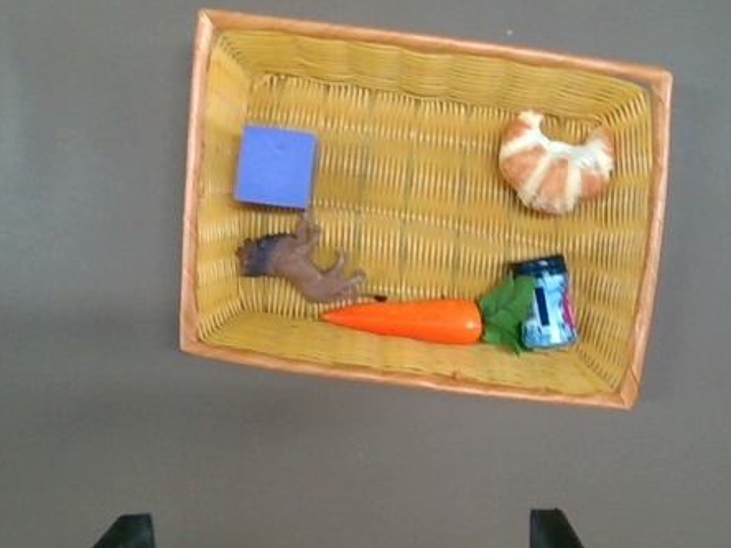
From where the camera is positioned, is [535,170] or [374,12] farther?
[374,12]

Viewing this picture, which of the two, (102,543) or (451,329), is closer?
(102,543)

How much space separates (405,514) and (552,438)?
157mm

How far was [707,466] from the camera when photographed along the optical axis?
0.59m

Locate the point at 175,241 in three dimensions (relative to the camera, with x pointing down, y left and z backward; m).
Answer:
(-0.030, 0.177, -0.600)

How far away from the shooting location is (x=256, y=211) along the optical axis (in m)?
0.59

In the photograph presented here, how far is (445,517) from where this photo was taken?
1.967ft

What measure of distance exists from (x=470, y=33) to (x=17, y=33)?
1.369 ft

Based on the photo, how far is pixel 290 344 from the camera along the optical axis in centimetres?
54.6

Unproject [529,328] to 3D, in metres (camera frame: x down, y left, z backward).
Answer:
(0.047, -0.142, -0.546)

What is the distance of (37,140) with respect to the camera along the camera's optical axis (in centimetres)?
60.2

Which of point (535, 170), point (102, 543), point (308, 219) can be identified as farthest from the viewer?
point (308, 219)

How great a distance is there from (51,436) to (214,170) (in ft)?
1.00

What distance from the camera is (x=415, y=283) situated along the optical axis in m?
0.59

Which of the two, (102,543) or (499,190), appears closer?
(102,543)

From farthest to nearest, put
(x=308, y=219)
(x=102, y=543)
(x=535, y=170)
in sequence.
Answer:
(x=308, y=219)
(x=535, y=170)
(x=102, y=543)

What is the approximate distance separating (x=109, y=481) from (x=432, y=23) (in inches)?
20.73

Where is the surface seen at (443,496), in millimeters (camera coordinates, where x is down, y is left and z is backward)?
(212, -75, -599)

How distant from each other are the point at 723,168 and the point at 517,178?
0.670 feet

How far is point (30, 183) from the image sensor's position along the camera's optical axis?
603 millimetres

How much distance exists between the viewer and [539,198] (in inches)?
21.44

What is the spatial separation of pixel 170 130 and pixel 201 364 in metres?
0.22

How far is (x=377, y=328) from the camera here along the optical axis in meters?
0.57
